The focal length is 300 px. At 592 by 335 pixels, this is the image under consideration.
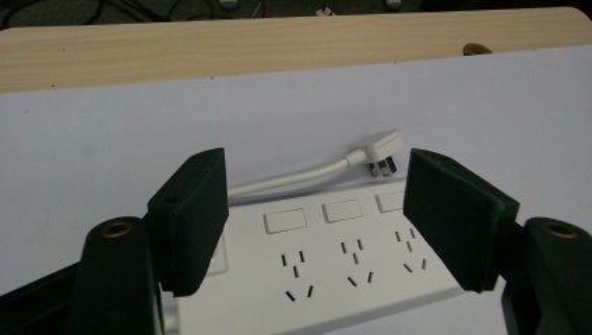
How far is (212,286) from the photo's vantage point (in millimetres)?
192

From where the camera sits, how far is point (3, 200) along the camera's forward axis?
21.3 centimetres

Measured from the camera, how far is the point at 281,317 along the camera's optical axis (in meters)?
0.192

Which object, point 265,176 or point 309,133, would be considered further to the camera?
point 309,133

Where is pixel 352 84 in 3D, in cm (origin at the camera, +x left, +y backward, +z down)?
(-5.8, -31.1, -8.6)

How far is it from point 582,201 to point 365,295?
26.1 centimetres

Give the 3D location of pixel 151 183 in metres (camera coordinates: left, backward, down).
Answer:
(0.113, -0.236, 0.012)

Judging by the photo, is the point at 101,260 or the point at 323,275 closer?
the point at 101,260

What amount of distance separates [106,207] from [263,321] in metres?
0.141

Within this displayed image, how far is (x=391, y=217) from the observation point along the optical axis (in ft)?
0.760

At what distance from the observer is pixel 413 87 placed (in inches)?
12.78

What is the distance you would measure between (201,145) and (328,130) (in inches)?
4.51

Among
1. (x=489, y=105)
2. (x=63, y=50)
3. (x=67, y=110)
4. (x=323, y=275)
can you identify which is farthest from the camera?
(x=489, y=105)

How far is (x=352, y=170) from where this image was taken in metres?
0.270

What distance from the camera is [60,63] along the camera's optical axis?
0.283m

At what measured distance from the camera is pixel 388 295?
0.208 meters

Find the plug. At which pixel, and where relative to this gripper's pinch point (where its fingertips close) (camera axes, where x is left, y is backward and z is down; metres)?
(377, 152), offset (-0.056, -0.132, -0.014)

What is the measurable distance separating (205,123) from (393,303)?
204 mm
